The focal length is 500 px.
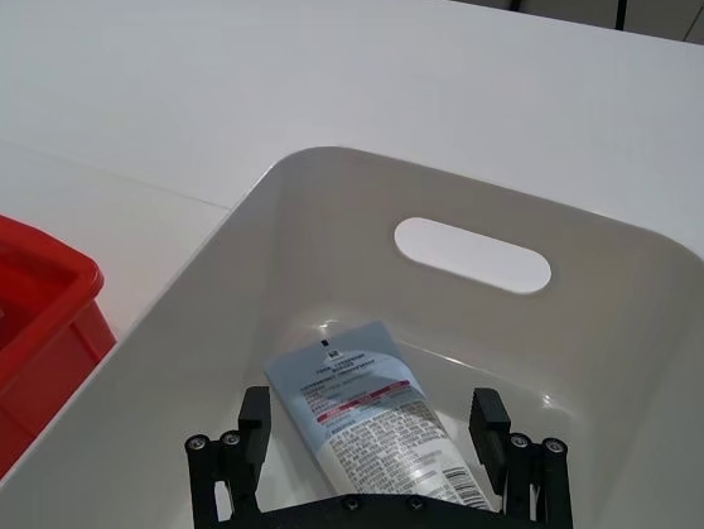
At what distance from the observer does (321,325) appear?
0.31 meters

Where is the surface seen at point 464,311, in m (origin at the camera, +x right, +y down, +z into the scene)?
(0.063, 0.026, 0.279)

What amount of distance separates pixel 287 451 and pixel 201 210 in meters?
0.22

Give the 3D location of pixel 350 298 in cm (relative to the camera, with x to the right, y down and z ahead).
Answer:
(-0.1, 2.1, 30.4)

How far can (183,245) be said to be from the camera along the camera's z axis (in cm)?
38.2

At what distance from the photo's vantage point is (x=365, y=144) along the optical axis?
1.528 feet

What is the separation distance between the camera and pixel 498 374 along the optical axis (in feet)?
0.95

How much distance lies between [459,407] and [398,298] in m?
0.07

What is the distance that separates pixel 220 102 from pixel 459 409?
0.38m

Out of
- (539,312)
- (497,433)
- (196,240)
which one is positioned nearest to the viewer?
(497,433)

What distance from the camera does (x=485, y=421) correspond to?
0.511 ft

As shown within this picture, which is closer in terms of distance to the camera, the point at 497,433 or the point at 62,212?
the point at 497,433

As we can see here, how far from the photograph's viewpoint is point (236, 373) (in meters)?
0.25

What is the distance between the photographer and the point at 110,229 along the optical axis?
38.6 centimetres

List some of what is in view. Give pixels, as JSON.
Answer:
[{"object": "beige tub", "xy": [316, 206]}, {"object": "pale-blue tube", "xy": [367, 422]}]

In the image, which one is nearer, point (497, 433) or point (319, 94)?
point (497, 433)

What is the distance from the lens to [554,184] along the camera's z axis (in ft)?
1.47

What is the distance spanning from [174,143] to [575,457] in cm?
40.6
